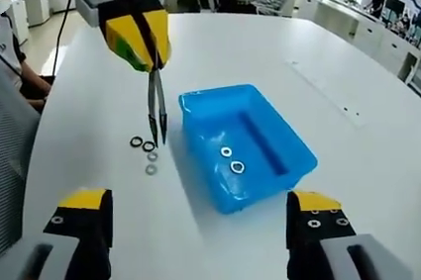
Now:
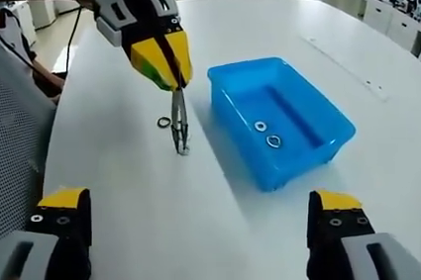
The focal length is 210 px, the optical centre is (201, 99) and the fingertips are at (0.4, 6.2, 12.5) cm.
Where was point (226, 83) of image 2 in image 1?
[198, 109]
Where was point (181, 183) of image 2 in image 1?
[147, 201]
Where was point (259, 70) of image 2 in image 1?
[231, 97]
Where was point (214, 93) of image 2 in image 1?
[185, 118]
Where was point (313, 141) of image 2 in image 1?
[277, 169]
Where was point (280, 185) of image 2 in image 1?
[238, 210]
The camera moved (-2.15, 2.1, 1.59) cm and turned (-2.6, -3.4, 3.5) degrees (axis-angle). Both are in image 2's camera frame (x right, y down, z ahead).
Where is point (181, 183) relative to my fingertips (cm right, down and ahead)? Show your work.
Same point in image 1: (147, 201)
Lens distortion: too large to triangulate
Depth ≈ 20.4 cm
Right of the camera ≈ -2.0 cm
Down from the camera ≈ 8.7 cm
Offset = (right, down, depth) − fingertips = (-2.0, 8.7, 20.4) − (0.4, 6.2, 12.5) = (-2.4, 2.5, 7.9) cm
Between the fingers? no
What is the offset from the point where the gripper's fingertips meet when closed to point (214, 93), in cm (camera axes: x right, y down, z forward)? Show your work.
Same point in image 1: (185, 118)
Lens distortion: small
Corrected for the turn = (185, 118) rotated by (2.6, 3.4, -3.5) degrees = (198, 109)
Parallax in x = 198 − 214 = -16 px
Pixels from centre = 198 − 201 = -3 px
Depth = (focal length × move right − pixels from centre × move ahead) / parallax = (210 × (-2.15) − (-3) × 1.59) / (-16) = (-451.5 − (-4.77)) / (-16) = -446.73 / (-16) = 27.9 cm
Right of the camera = (x − centre x) × depth / focal length = (214 − 201) × 27.9 / 210 = 1.7 cm
Down from the camera = (y − centre y) × depth / focal length = (93 − 99) × 27.9 / 210 = -0.8 cm
Offset = (right, down, depth) − fingertips = (1.7, -0.8, 27.9) − (0.4, 6.2, 12.5) = (1.3, -7.0, 15.4) cm
Between the fingers? no
